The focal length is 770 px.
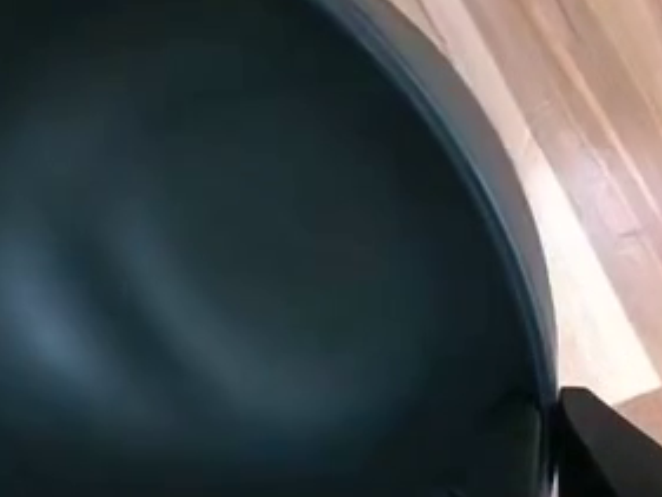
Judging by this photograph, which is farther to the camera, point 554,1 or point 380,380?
point 554,1

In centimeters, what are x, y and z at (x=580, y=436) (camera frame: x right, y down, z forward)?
(2.8, 2.1, 8.2)

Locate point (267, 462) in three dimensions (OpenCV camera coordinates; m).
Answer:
(-0.011, 0.040, 0.146)

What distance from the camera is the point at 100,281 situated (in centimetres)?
15.0

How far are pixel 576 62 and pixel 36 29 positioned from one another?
14.0cm

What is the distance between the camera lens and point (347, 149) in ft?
0.427

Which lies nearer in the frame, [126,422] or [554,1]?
[126,422]

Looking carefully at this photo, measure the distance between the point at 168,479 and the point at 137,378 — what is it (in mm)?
20

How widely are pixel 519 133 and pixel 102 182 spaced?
12.3 centimetres

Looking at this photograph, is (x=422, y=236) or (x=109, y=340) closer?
(x=422, y=236)

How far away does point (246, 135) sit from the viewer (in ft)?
0.447

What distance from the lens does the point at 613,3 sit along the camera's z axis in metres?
0.202

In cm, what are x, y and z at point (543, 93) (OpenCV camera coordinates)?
(6.1, -4.5, 21.5)

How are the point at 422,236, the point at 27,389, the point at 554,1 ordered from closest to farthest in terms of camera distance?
1. the point at 422,236
2. the point at 27,389
3. the point at 554,1

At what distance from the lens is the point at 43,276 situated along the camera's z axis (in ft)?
0.491

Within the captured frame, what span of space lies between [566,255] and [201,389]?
0.417ft

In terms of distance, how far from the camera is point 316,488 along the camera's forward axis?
0.466ft

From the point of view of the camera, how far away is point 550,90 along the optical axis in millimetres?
215

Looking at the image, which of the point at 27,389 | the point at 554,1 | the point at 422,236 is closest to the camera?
the point at 422,236

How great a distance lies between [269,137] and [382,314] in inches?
1.42

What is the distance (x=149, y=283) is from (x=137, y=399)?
0.072 feet

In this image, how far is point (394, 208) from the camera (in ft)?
0.426

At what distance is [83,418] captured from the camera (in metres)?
0.150
